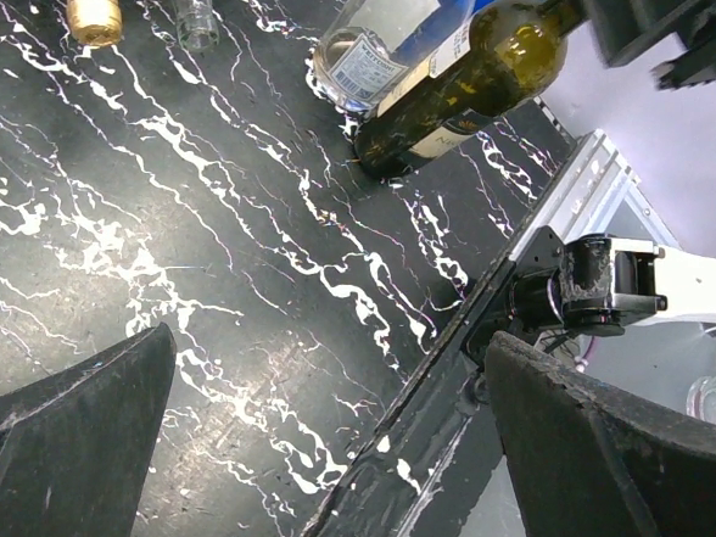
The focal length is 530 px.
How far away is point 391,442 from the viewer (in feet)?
1.56

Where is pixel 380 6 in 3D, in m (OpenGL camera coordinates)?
(0.019, 0.224, -0.452)

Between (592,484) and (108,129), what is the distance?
426 mm

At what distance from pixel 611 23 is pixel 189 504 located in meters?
0.41

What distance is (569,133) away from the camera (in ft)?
2.34

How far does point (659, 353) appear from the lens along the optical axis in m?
0.69

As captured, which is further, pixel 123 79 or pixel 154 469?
pixel 123 79

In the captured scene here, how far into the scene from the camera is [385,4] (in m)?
0.45

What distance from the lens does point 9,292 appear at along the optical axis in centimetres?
35.3

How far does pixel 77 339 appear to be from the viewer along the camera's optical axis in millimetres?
369

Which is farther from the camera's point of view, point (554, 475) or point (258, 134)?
point (258, 134)

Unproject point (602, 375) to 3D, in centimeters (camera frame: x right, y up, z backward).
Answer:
(28.5, -12.6, -62.7)

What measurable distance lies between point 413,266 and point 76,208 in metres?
0.30

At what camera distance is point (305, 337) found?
0.46 m

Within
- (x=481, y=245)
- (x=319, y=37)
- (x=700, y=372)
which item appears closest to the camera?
(x=319, y=37)

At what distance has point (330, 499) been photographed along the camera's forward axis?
0.44 m

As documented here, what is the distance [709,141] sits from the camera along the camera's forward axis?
2.122 ft

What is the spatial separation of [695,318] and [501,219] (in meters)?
0.21

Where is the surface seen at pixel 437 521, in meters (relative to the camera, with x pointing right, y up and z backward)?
(0.072, -0.231, -0.481)

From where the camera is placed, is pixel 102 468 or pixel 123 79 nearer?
pixel 102 468

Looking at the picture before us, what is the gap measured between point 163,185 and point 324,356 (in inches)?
7.76

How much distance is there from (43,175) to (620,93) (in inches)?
25.47

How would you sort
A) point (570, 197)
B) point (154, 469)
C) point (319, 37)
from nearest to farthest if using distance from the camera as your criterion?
point (154, 469)
point (319, 37)
point (570, 197)
